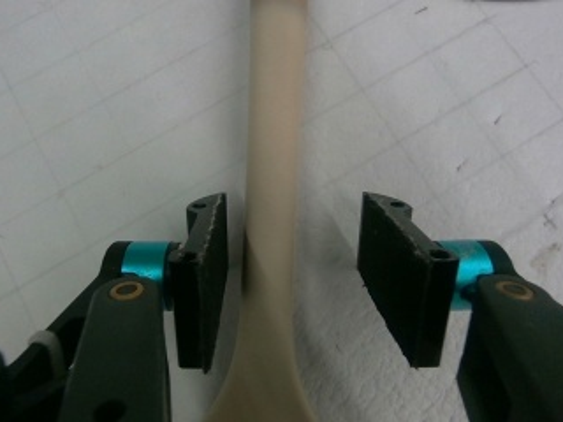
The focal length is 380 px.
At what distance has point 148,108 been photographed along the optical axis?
4.54 inches

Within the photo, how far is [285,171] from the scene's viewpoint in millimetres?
97

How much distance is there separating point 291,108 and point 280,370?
0.221ft

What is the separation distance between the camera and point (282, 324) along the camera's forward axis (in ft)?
0.286

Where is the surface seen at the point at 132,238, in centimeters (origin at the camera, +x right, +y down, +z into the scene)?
(-4.3, 0.8, 10.9)

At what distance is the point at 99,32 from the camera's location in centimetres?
11.9

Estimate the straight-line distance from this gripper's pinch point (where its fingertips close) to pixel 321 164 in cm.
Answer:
2.3

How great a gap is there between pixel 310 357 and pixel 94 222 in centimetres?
7.3

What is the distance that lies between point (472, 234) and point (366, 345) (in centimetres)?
4.4

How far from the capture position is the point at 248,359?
0.280ft

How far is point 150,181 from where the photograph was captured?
4.39 inches

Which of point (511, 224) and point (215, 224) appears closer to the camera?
point (215, 224)

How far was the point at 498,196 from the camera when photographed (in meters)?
0.115

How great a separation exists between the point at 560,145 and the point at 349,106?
6.3 cm

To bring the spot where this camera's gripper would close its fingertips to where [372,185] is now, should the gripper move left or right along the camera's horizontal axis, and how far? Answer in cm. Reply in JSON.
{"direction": "right", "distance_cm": 2.5}

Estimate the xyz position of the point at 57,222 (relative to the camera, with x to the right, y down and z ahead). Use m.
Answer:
(-0.066, 0.003, 0.108)

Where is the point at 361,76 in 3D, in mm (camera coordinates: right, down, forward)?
(24, -42, 120)

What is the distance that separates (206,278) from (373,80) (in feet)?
0.275

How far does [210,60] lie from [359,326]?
0.091m

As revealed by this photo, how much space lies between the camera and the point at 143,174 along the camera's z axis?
0.112 m

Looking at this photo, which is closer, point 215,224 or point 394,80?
point 215,224

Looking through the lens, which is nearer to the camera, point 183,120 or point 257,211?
point 257,211

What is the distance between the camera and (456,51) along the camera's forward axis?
122 mm

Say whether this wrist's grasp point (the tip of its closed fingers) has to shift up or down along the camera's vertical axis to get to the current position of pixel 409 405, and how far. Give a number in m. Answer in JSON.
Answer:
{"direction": "down", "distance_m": 0.046}

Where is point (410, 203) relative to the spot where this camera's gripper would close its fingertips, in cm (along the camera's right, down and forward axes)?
(3.6, -0.9, 0.1)
